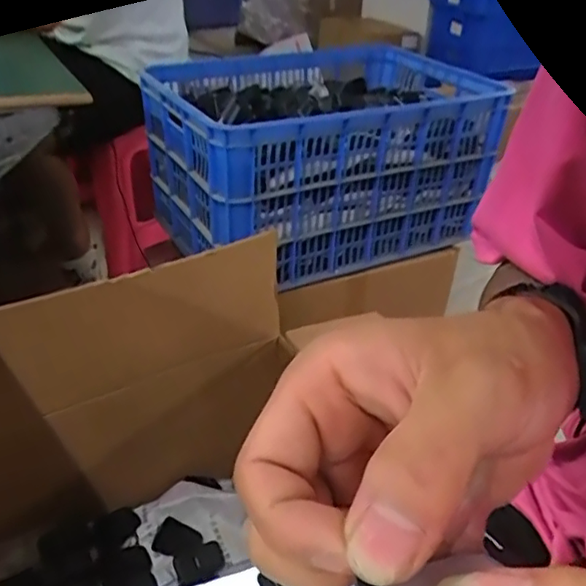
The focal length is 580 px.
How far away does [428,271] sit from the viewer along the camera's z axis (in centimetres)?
112.2

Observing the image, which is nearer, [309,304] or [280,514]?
[280,514]

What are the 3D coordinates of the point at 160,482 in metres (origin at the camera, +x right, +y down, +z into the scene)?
(-0.208, 0.298, 0.915)

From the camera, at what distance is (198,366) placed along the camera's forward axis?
835 millimetres

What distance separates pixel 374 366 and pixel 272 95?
3.146 feet

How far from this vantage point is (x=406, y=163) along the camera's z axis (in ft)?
3.240

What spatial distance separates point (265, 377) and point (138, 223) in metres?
0.828

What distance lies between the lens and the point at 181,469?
0.922 m

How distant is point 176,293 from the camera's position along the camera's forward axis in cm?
75.8

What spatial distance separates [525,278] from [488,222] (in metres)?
0.052

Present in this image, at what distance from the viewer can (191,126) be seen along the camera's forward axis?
863 millimetres

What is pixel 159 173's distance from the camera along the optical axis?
3.457 ft

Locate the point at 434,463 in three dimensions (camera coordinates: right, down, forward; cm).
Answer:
(3.4, 4.1, 14.1)

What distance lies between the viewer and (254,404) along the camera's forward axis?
0.933m

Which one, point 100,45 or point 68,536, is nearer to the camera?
point 68,536

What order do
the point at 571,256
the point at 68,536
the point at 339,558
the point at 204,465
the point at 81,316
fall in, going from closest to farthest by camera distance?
the point at 339,558
the point at 571,256
the point at 81,316
the point at 68,536
the point at 204,465

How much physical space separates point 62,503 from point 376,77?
39.40 inches

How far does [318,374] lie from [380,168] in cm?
82.9

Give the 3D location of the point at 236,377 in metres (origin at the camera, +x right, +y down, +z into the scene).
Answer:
(-0.086, 0.130, 0.890)

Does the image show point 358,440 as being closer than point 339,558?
No

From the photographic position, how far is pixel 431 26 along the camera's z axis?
2596 millimetres

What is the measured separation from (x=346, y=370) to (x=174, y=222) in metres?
0.950

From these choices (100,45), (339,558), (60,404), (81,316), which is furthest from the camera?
(100,45)
